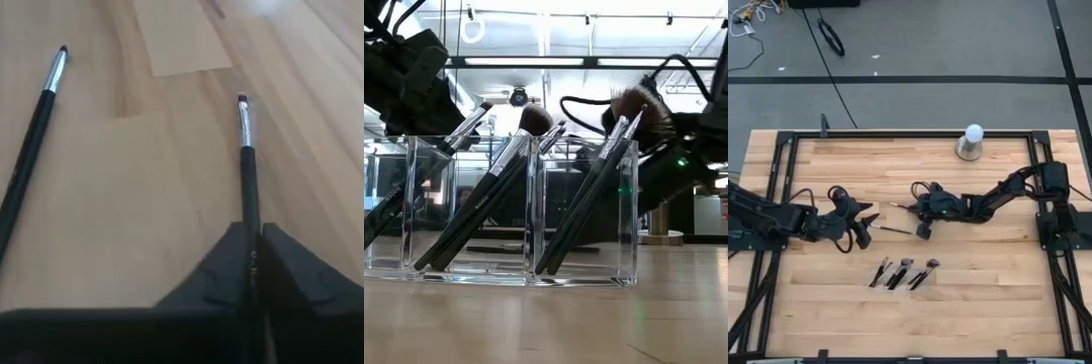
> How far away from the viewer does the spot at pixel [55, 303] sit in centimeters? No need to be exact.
7cm
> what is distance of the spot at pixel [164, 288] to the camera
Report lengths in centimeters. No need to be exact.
7cm
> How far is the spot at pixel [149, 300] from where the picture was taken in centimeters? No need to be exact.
7cm
